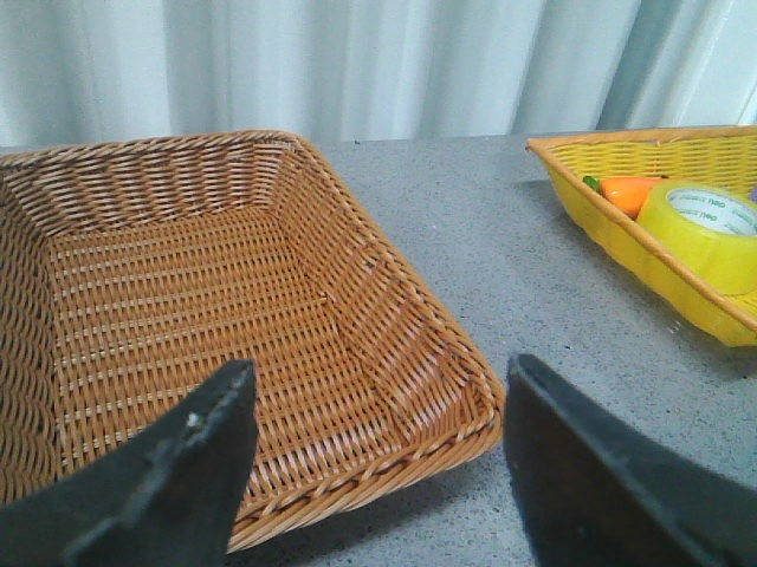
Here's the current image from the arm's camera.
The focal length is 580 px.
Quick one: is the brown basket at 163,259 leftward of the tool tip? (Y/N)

Y

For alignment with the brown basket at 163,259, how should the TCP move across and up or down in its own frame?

Left: 5.9in / down: 2.9in.

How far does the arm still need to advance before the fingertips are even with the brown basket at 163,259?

Roughly 11.7in.

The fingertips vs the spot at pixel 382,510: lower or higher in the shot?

Higher.

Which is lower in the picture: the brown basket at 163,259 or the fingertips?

The fingertips.

